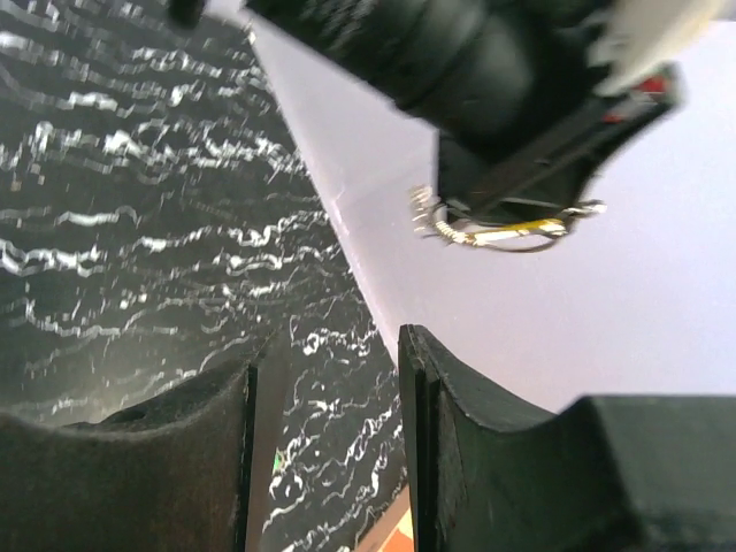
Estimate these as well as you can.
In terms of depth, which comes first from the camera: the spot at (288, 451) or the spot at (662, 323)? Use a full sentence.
Checking the spot at (288, 451) against the spot at (662, 323), the one with less depth is the spot at (288, 451).

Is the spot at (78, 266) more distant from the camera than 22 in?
No

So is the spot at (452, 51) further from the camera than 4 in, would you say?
Yes

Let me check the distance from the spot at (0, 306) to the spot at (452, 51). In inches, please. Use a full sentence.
The 3D distance between the spot at (0, 306) and the spot at (452, 51) comes to 15.8 in.

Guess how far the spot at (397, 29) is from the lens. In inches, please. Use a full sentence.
From the viewpoint of this photo, the spot at (397, 29) is 5.7 in away.

